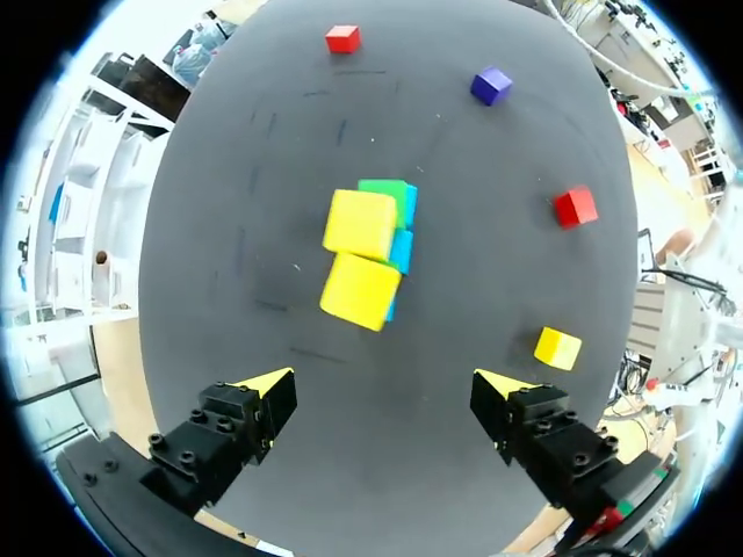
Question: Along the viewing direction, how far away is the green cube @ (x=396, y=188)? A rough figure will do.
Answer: approx. 14 cm

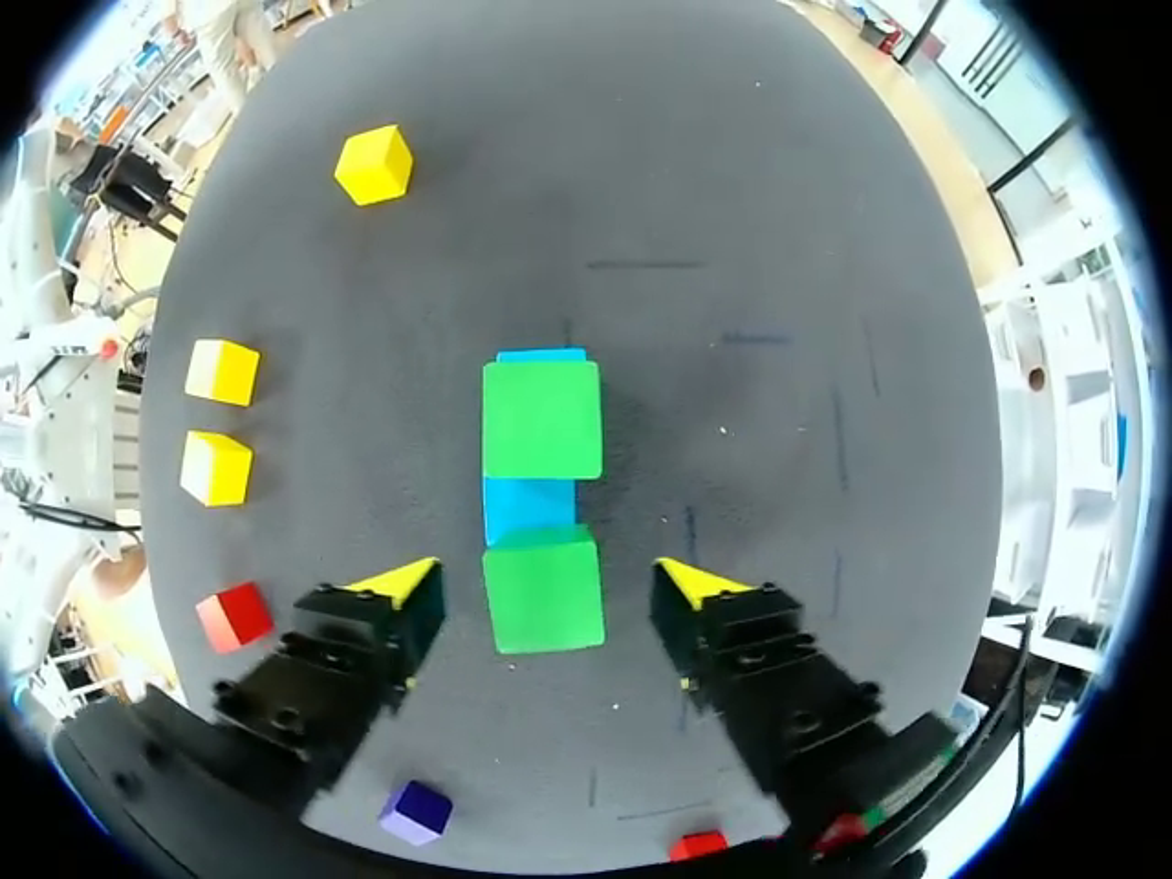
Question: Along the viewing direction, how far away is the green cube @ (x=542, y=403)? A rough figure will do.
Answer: approx. 10 cm

